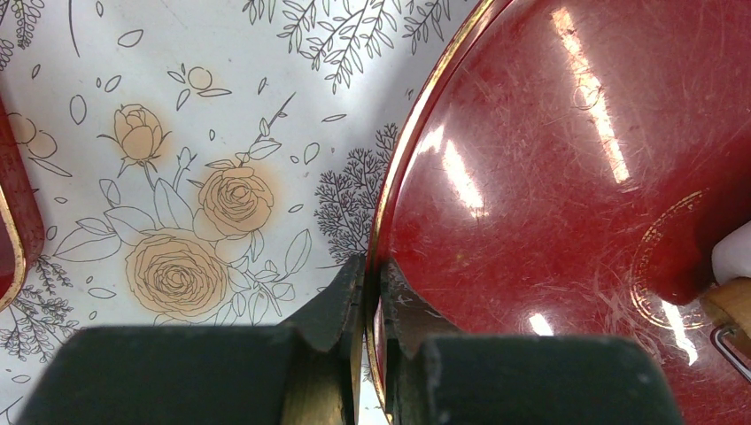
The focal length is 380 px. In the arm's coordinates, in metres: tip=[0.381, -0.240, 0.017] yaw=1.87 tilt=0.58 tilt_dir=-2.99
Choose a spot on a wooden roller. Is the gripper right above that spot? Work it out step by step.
Wooden roller: pixel (726, 301)
Going straight down, the gripper lands at: (371, 259)
Error right in the picture ≈ 0.139 m
Error up in the picture ≈ -0.012 m
Picture right, in the arm's axes = (cos(yaw), sin(yaw)) = (cos(1.87), sin(1.87)) = (-0.295, 0.956)
Picture up, in the arm's axes = (-sin(yaw), cos(yaw)) = (-0.956, -0.295)
Move = error right * picture right + error up * picture up = 0.139 * (-0.295, 0.956) + (-0.012) * (-0.956, -0.295) = (-0.030, 0.136) m
New position = tip + move = (0.381, -0.240) + (-0.030, 0.136) = (0.351, -0.104) m
Length of the move = sqrt((-0.030)^2 + 0.136^2) = 0.139 m
Lined up (within 0.02 m)? 0.139 >= 0.02, so no
